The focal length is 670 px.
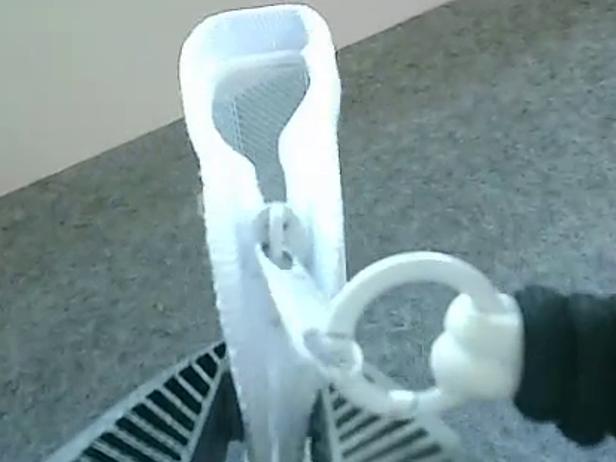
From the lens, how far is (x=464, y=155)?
43.1 cm

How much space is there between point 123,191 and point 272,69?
32.3 centimetres

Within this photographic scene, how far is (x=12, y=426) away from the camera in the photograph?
34.5 cm

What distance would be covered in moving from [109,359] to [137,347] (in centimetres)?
1.7

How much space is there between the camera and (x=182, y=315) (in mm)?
380

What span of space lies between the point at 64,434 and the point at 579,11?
46.2 cm

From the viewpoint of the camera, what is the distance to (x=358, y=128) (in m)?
0.471

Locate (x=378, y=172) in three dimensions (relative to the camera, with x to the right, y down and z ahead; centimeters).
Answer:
(4.5, -3.8, 43.6)

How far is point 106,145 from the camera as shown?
51.2 centimetres

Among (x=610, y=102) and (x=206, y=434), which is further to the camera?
(x=610, y=102)

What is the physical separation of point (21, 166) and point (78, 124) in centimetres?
5.3

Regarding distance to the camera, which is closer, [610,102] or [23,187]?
[610,102]

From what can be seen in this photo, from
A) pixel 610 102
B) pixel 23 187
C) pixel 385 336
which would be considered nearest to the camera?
pixel 385 336

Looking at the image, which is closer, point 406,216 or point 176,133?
point 406,216

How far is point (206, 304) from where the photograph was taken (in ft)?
1.254

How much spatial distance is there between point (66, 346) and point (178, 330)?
0.067 m

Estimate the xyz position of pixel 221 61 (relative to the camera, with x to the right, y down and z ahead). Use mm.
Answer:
(-22, -43, 172)

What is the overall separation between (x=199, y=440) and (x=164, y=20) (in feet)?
1.396

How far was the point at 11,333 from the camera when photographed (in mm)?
393

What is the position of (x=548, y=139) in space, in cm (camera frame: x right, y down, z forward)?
(14.8, -5.6, 42.8)

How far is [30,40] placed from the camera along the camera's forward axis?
448mm

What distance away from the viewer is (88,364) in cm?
36.6

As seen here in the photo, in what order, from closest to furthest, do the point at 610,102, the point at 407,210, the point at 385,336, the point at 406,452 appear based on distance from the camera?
the point at 406,452
the point at 385,336
the point at 407,210
the point at 610,102
